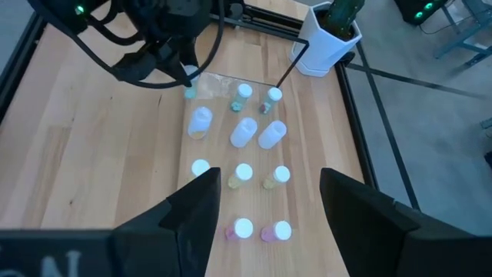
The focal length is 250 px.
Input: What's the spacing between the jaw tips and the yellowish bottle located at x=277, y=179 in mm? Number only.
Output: 299
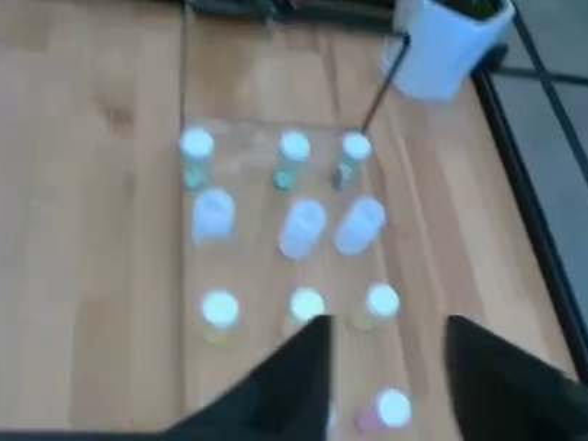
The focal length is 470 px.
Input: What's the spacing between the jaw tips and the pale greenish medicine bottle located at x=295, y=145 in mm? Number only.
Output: 355
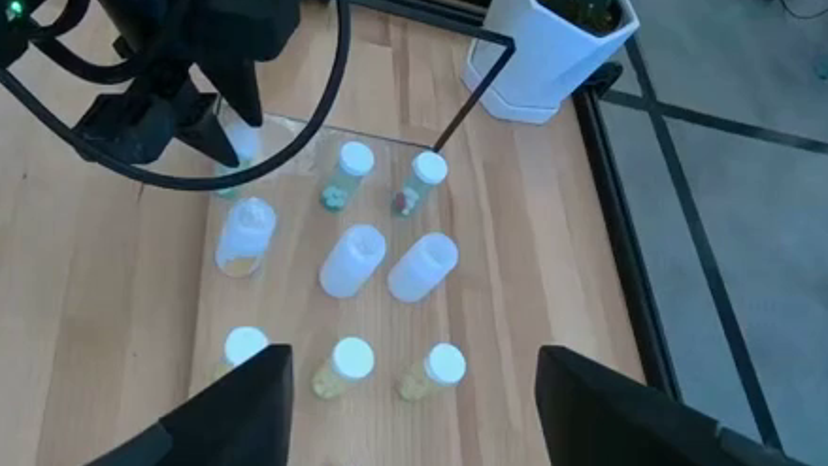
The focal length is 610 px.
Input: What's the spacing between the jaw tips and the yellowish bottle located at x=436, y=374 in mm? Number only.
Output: 297
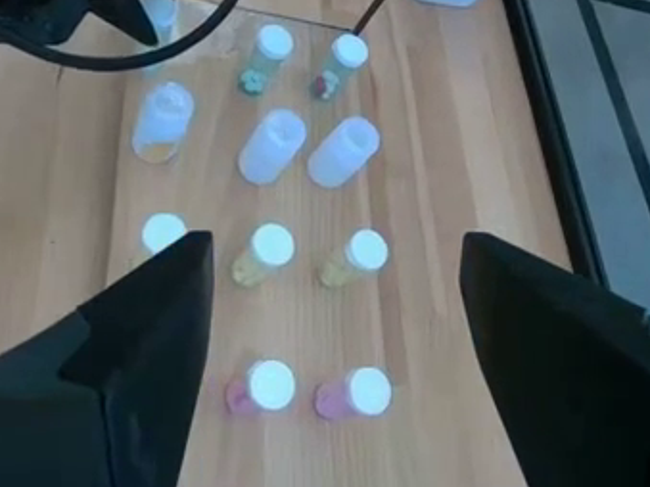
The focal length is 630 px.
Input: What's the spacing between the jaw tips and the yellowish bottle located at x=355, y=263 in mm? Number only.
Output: 299
